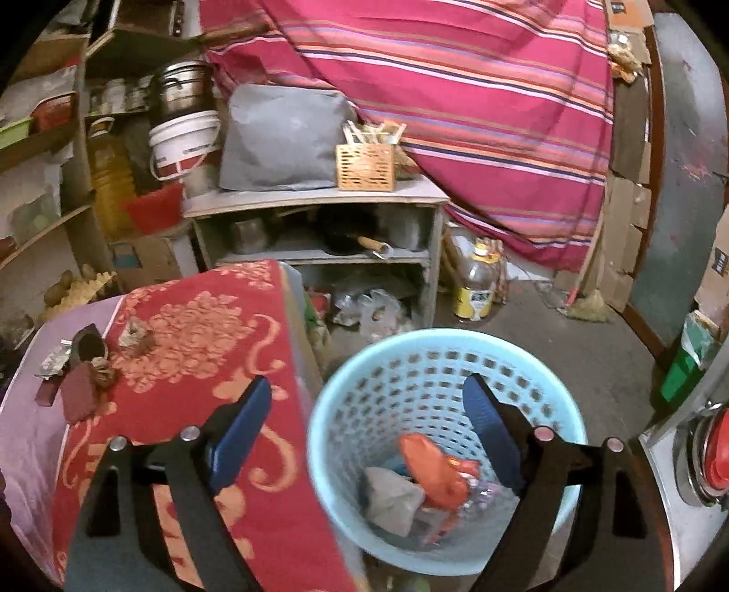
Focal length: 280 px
- depth separation the spot at pixel 369,153 to the spot at pixel 236,190: 22.1 cm
- depth separation the spot at pixel 279,300 to the spot at pixel 589,238: 69.6 cm
- depth separation the spot at pixel 321,194 to the spot at pixel 396,273: 40.8 cm
- est. distance the spot at pixel 396,273 to the spot at pixel 236,190: 69.7 cm
- the spot at pixel 474,275 depth: 100.5 cm
- distance between the spot at pixel 589,238 and the spot at pixel 474,275: 79.6 cm
- distance between the spot at pixel 369,153 and the spot at pixel 279,300: 47.8 cm
